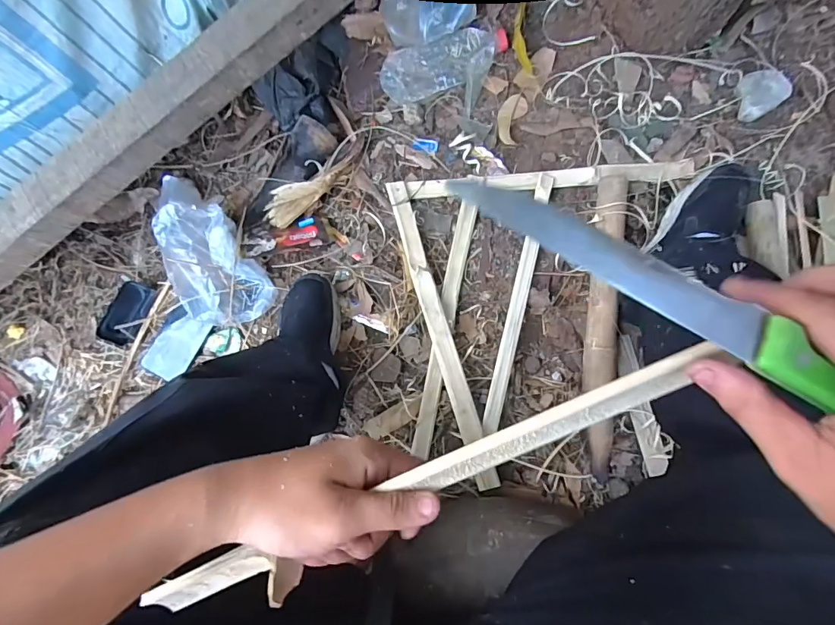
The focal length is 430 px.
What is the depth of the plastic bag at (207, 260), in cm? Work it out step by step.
Endpoints: (162, 177), (256, 319)
True size ≈ 27.9 cm
Size in pixels = √((256 - 162)² + (319 - 177)²) = 170 px
Depth = focal length × true size / size in pixels = 430 × 27.9 / 170 = 70.6 cm
